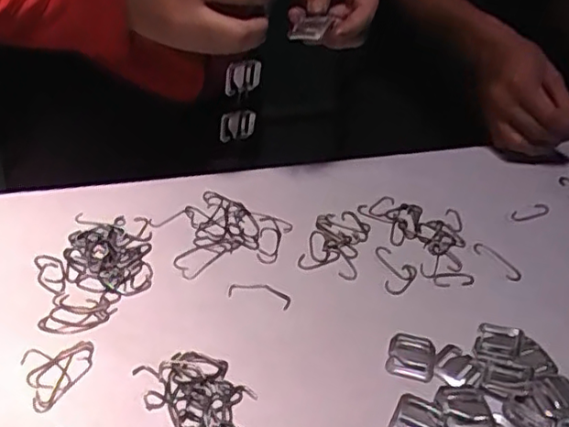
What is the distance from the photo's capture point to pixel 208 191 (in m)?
0.529

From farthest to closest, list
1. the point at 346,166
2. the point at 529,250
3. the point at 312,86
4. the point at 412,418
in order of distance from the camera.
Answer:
1. the point at 312,86
2. the point at 346,166
3. the point at 529,250
4. the point at 412,418

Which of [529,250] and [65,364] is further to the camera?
[529,250]

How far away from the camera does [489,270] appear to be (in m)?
0.497

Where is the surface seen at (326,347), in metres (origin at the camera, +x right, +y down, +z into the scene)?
(0.029, 0.093, 0.423)

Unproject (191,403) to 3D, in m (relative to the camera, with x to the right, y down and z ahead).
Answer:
(-0.057, 0.115, 0.371)

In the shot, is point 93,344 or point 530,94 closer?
point 93,344

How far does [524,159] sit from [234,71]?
31.4 cm

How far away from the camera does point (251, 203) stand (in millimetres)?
521

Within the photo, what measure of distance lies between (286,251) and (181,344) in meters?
0.121

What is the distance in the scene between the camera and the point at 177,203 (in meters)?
0.519

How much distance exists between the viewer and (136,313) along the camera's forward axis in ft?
1.386

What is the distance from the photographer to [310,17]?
455mm

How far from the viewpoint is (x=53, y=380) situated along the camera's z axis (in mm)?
374

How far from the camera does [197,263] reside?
462 millimetres

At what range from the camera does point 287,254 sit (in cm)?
48.3

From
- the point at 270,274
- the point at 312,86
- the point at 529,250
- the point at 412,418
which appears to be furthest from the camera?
the point at 312,86

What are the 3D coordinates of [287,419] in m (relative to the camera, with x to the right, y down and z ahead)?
(0.002, 0.128, 0.379)

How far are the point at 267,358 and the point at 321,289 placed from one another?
7.9 cm

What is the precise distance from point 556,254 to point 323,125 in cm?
71.6

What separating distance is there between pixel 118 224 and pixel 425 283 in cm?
24.8

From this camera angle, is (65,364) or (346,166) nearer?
(65,364)

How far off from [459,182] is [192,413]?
0.341 metres
